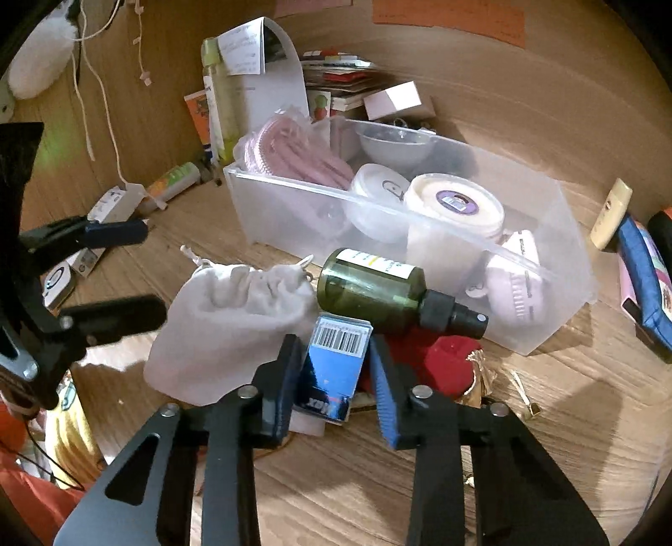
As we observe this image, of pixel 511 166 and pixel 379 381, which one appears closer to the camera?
pixel 379 381

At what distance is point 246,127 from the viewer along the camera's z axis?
0.324 m

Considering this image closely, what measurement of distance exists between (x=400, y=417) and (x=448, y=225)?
0.297 feet

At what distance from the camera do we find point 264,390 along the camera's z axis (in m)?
0.079

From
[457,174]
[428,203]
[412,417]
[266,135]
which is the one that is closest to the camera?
[412,417]

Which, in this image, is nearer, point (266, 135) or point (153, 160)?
point (266, 135)

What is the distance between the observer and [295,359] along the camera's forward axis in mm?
105

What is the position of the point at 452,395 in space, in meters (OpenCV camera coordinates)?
(0.052, 0.051, 0.096)

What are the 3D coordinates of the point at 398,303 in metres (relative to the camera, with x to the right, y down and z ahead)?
(0.033, 0.012, 0.125)

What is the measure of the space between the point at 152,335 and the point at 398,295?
0.183 meters

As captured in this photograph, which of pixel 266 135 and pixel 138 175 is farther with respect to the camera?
pixel 138 175

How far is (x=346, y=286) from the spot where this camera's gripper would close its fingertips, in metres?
0.034

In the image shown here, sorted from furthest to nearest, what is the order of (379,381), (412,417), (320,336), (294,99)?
(294,99) > (320,336) > (379,381) > (412,417)

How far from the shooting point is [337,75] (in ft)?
0.715

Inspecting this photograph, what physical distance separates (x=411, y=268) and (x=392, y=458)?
10.3 centimetres

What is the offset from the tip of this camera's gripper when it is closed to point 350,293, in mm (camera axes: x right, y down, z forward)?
(8, -29, 5)

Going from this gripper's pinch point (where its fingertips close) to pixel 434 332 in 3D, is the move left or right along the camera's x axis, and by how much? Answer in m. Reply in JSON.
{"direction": "right", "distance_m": 0.051}

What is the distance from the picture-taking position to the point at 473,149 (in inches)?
7.84

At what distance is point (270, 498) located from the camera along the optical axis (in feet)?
0.315

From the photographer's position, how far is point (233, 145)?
32.6 cm

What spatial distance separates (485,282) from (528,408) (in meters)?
0.091

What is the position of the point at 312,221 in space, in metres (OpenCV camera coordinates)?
(-0.013, -0.038, 0.168)

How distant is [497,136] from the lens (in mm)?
256

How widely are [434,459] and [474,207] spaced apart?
0.479 ft

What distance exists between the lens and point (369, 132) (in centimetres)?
25.2

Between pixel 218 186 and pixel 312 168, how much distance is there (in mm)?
194

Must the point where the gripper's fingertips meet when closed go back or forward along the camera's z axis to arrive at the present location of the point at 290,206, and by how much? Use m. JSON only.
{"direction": "forward", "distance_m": 0.038}
